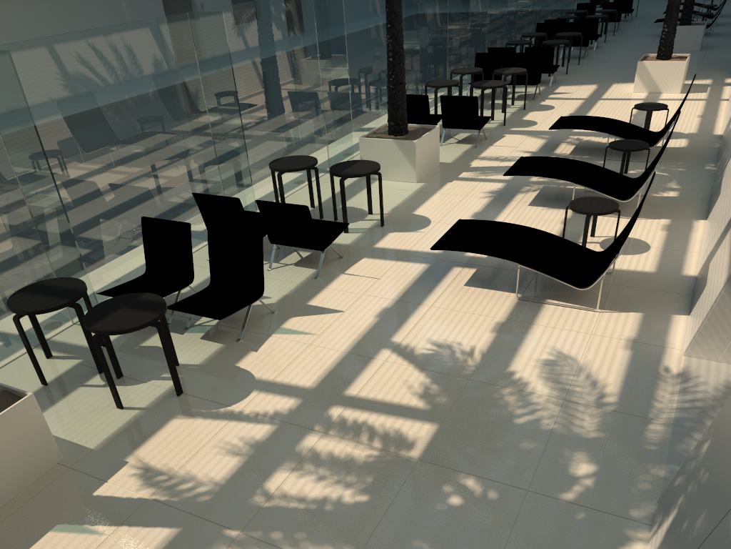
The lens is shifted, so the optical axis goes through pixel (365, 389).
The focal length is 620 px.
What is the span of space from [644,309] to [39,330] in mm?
5998

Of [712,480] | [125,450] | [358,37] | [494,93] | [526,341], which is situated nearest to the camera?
[712,480]

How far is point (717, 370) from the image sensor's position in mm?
5327

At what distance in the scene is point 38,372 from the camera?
18.9 ft

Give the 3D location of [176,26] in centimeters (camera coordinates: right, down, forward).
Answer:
(-217, -419, 716)

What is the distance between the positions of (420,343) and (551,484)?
2.12 m

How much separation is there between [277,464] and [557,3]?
69.3 feet

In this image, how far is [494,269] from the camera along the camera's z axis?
7230mm

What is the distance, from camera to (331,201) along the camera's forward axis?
954cm

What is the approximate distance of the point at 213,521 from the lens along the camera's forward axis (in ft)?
14.1

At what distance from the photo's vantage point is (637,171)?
9741mm

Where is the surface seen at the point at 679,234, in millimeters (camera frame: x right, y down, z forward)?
(3868, -1917, 7674)

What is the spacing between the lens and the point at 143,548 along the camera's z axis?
413 cm

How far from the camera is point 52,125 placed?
19.9ft

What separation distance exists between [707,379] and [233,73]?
620 centimetres

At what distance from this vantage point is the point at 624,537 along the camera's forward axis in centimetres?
395

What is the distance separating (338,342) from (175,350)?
156 centimetres

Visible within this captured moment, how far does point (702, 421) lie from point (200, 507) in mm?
3839

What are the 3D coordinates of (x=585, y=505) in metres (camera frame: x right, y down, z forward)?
(1.48, 0.77, 4.18)

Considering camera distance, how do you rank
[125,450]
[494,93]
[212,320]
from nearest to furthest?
[125,450]
[212,320]
[494,93]

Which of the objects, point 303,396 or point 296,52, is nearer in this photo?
point 303,396

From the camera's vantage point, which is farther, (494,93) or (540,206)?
(494,93)
